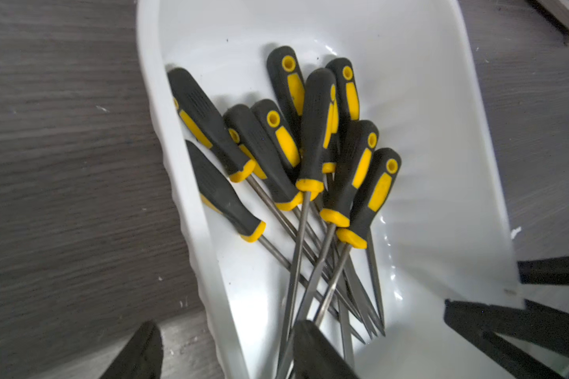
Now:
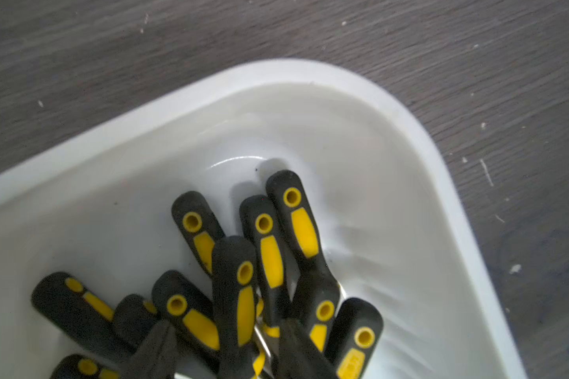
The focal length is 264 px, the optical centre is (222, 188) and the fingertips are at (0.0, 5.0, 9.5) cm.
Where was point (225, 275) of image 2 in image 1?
[321, 91]
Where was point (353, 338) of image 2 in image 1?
[384, 165]
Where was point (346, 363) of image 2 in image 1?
[380, 182]
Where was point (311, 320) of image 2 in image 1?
[364, 141]
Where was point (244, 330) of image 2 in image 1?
[328, 135]
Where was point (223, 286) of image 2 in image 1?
[319, 98]
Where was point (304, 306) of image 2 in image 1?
[359, 132]
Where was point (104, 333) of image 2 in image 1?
[220, 123]
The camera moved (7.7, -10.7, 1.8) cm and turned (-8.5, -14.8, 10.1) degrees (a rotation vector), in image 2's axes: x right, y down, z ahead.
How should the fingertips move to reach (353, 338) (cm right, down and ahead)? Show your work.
Same point in image 1: (384, 165)
Lens distortion: small
Without the rotation = (384, 165) rotated by (8.5, 14.8, -10.1) degrees = (495, 71)
Disparity in y = 71 - 338 = -267 px
Pixels from centre = 71 - 188 = -117 px
Depth = (focal length * move down - pixels from centre * move ahead) / disparity = (264 * (-10.7) - (-117) * 1.8) / (-267) = (-2824.8 - (-210.6)) / (-267) = -2614.2 / (-267) = 9.8 cm
Right of the camera ~ 4.8 cm
Down from the camera ~ 5.2 cm
Offset = (right, down, depth) - fingertips = (4.8, 5.2, 9.8) - (0.0, 5.0, 9.5) = (4.8, 0.2, 0.3) cm
Between the fingers? maybe
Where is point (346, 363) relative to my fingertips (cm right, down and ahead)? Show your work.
Same point in image 1: (380, 182)
Lens distortion: small
Without the rotation = (380, 182) rotated by (8.5, 14.8, -10.1) degrees = (490, 94)
Disparity in y = 94 - 363 = -269 px
Pixels from centre = 94 - 188 = -94 px
Depth = (focal length * move down - pixels from centre * move ahead) / disparity = (264 * (-10.7) - (-94) * 1.8) / (-269) = (-2824.8 - (-169.2)) / (-269) = -2655.6 / (-269) = 9.9 cm
Right of the camera ~ 4.6 cm
Down from the camera ~ 6.2 cm
Offset = (right, down, depth) - fingertips = (4.6, 6.2, 9.9) - (0.0, 5.0, 9.5) = (4.6, 1.2, 0.4) cm
Between the fingers? maybe
